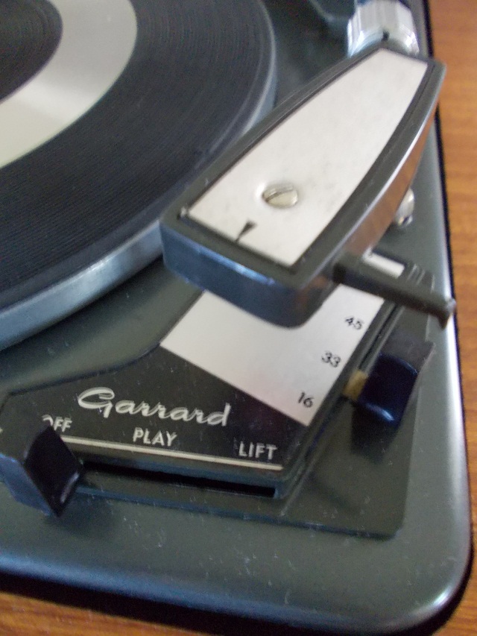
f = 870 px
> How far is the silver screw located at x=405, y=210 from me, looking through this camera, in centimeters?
21.1 centimetres
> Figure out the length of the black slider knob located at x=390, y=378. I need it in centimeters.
1.8 centimetres
